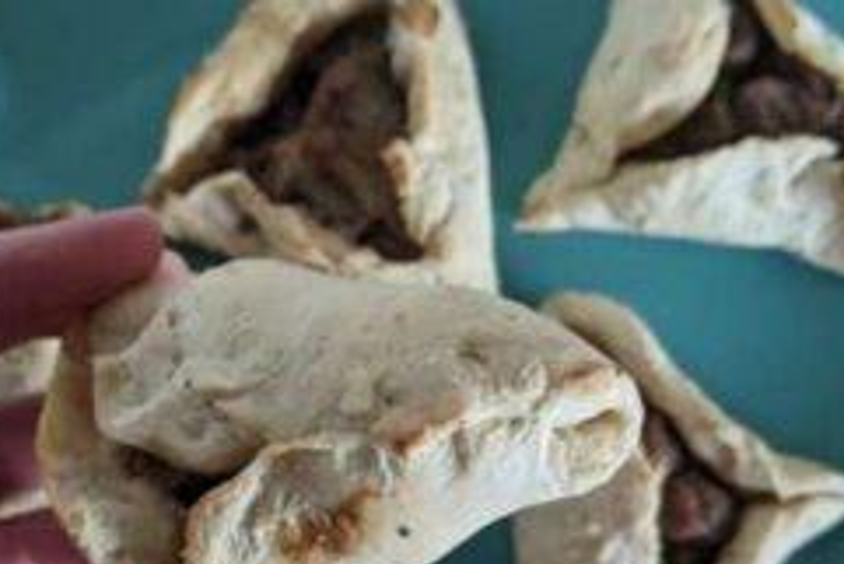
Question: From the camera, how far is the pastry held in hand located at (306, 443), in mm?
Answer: Approximately 460 millimeters

